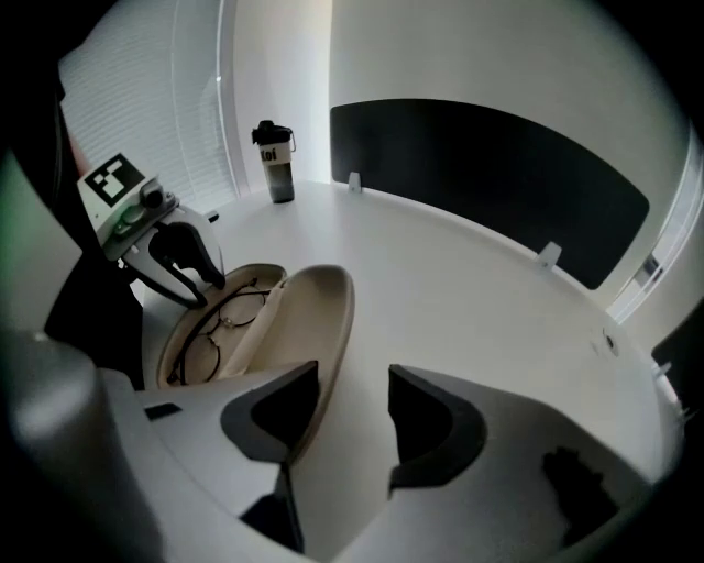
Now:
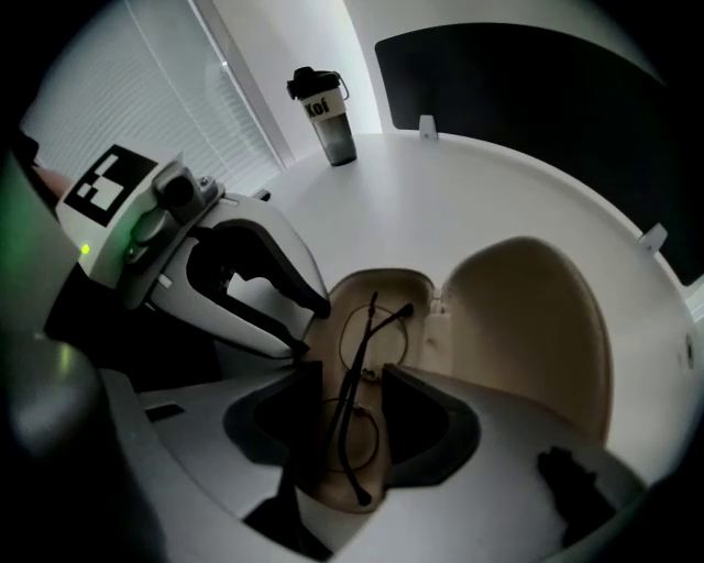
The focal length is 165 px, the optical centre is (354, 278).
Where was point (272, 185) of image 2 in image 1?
[223, 209]
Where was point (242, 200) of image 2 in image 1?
[189, 212]
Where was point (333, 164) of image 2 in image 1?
[274, 201]
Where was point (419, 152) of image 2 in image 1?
[346, 201]
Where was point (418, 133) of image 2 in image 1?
[347, 186]
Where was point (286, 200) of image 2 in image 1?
[228, 223]
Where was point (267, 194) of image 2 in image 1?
[216, 215]
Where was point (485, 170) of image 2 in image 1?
[383, 216]
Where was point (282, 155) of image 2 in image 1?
[240, 185]
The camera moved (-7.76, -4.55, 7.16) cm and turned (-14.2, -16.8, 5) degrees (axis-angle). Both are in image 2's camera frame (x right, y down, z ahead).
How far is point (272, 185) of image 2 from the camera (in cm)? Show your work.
In image 1: (223, 209)
Lens distortion: too large to triangulate
Depth: about 39.9 cm
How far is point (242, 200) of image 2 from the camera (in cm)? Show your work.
In image 1: (189, 212)
Lens distortion: too large to triangulate
Depth: about 9.2 cm
